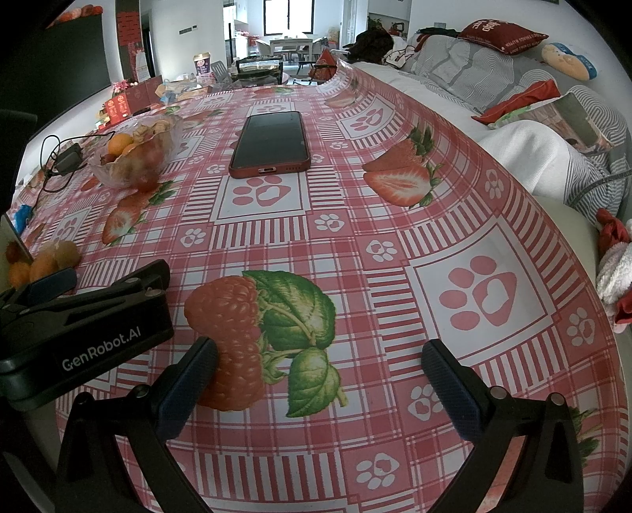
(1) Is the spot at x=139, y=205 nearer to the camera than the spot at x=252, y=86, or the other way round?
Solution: the spot at x=139, y=205
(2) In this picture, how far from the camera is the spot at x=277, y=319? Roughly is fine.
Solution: 123 mm
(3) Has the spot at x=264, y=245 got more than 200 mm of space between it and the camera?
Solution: no
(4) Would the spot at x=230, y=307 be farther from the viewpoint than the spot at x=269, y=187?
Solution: no
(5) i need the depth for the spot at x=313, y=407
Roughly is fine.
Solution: 97 mm
